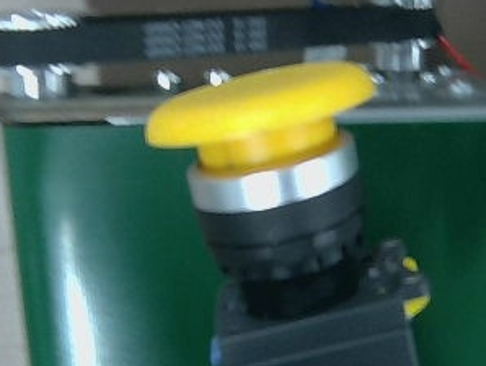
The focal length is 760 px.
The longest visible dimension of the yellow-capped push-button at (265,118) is 4.3 cm.
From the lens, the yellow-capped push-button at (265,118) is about 13.2 cm away.
